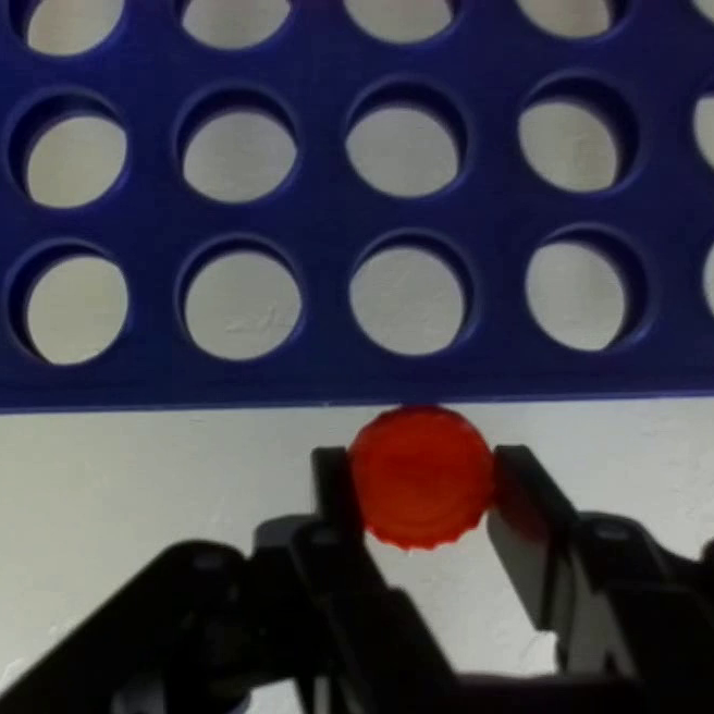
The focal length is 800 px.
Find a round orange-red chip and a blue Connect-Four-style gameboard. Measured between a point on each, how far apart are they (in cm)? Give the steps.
Round orange-red chip: pixel (419, 453), depth ≈ 16.0 cm
Blue Connect-Four-style gameboard: pixel (322, 74), depth ≈ 16.4 cm
Gap in the image plane ≈ 8.0 cm
Depth gap = 16.4 - 16.0 = 0.4 cm
Straight-line distance = √(gap in the image plane² + depth gap²) = √(8.0² + 0.4²) = 8.0 cm
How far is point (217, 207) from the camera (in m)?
0.162
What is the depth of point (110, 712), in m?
0.091
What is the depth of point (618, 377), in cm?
15.8
